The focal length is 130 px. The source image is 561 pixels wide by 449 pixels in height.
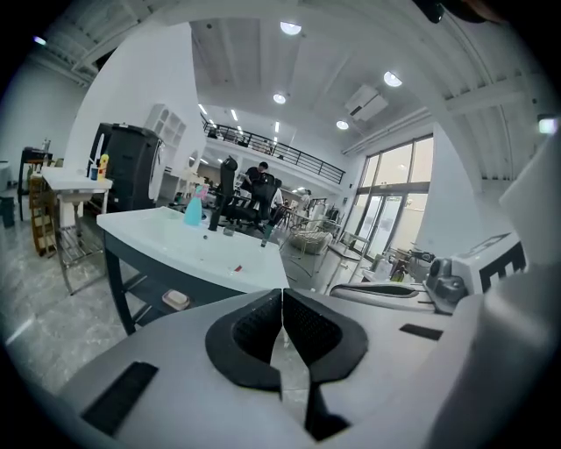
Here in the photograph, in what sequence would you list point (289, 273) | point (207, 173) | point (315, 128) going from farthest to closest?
point (207, 173), point (315, 128), point (289, 273)

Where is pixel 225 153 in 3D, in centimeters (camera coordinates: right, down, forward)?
(-269.4, -345.3, 572.8)

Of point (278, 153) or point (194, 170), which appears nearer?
point (194, 170)

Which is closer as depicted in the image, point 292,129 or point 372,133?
point 372,133

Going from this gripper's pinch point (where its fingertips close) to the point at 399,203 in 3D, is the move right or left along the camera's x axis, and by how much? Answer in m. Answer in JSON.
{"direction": "right", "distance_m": 3.666}

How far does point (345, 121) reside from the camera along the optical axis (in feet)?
15.25

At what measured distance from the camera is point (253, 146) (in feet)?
19.17

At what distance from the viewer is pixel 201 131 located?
3296 mm

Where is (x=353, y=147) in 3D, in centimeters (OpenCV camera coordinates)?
(347.3, -365.0, 537.2)

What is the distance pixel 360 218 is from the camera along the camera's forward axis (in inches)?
190.20

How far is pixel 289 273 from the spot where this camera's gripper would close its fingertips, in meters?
1.50

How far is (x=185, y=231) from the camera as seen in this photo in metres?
0.49

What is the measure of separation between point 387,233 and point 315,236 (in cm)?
278.9

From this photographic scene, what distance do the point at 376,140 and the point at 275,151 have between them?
4.65 metres

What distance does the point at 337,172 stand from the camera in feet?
20.94

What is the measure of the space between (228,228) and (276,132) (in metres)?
7.12

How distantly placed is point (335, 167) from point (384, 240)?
4.42 meters

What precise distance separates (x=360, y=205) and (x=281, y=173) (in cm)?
395.8

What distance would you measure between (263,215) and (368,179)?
5331 millimetres

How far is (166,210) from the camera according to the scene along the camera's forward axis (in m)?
0.57

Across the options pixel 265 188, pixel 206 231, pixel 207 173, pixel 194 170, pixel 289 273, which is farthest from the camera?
pixel 207 173

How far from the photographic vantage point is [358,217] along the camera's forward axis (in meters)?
5.04

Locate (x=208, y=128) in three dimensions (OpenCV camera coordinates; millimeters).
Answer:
(-3752, -4920, 5443)

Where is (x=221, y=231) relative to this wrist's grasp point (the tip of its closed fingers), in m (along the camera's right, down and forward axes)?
(-0.309, -0.017, 0.522)

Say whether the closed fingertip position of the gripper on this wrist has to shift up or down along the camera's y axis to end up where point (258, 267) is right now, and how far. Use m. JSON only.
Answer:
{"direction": "down", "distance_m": 0.094}

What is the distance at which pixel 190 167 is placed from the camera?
3556 millimetres

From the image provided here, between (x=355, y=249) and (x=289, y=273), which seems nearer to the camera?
(x=289, y=273)
